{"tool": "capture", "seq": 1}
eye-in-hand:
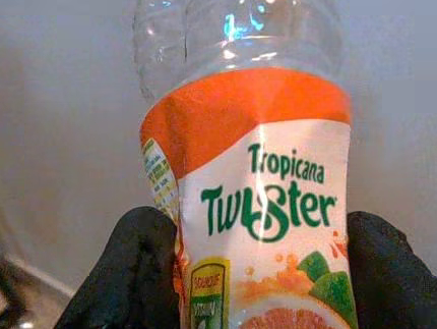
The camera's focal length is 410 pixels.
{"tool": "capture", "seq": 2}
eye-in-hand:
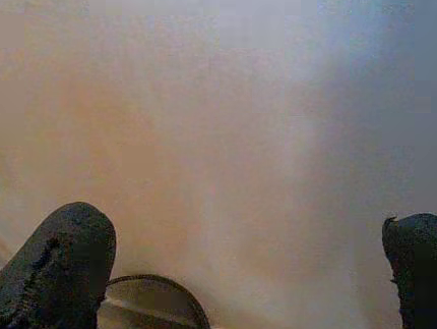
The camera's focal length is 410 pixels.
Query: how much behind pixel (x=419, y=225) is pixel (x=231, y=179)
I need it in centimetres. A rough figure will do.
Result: Depth difference is 38cm.
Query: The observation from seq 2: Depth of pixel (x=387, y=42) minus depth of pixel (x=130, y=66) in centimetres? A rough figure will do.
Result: I'd say -12cm.
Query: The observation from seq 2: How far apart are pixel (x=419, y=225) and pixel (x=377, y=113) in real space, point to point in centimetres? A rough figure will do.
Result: Roughly 27cm in a straight line.
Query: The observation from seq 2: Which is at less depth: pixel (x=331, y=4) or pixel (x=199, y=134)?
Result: Pixel (x=331, y=4).
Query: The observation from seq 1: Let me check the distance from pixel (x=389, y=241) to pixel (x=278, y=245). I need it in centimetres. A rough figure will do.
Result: Roughly 2cm.
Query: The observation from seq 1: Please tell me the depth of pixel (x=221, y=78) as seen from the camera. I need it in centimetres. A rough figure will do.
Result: Its depth is about 8cm.
